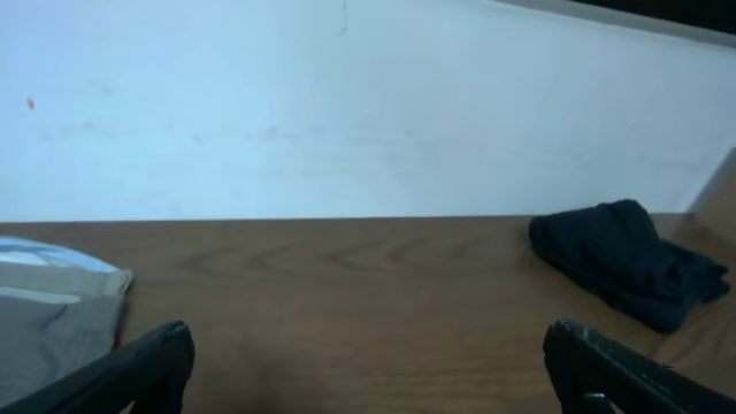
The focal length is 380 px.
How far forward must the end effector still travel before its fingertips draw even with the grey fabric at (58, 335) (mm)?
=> 173
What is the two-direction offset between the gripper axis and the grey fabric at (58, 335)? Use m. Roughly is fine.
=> left by 0.28; down by 0.17
